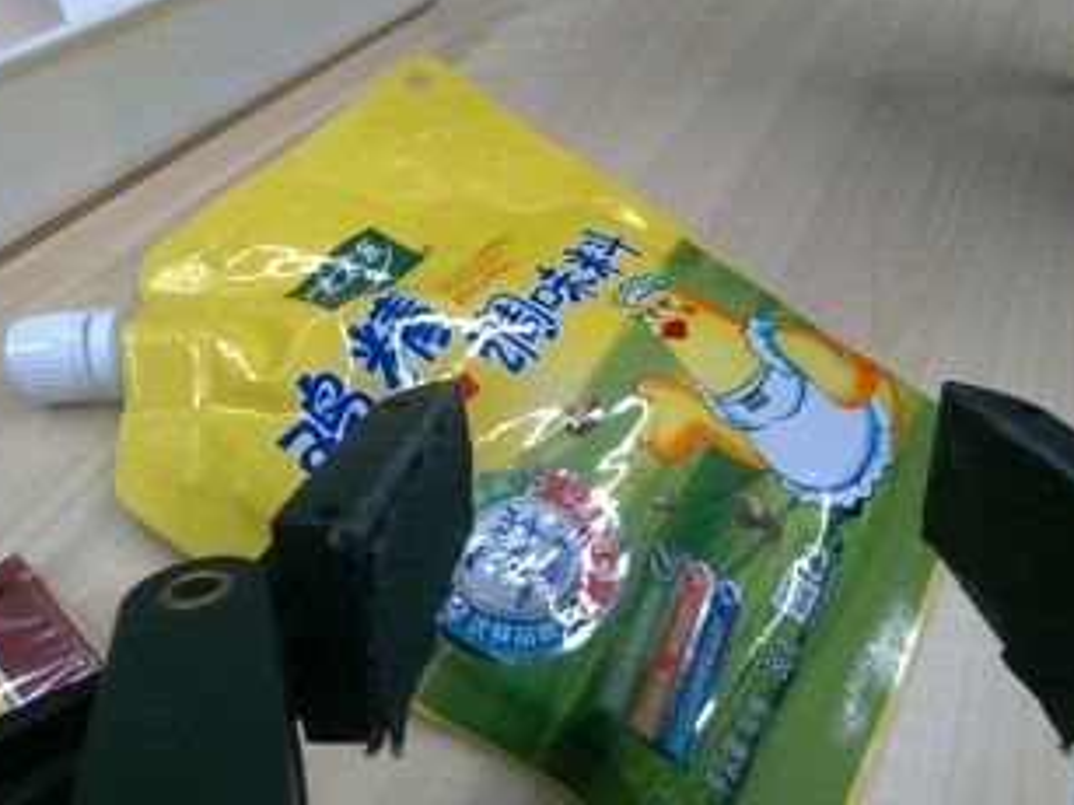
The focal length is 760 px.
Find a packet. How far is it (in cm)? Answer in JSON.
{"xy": [680, 610], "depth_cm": 15.0}
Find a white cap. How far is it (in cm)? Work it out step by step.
Location: (64, 344)
Endpoints: (62, 313), (62, 400)
Span in pixels = 400 - 313 = 87 px
Physical span: about 1.9 cm
Distance = focal length * physical span / span in pixels = 760 * 1.9 / 87 = 16.6 cm
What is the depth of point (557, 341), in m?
0.18
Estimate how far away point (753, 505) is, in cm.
16.5
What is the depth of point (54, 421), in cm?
17.1
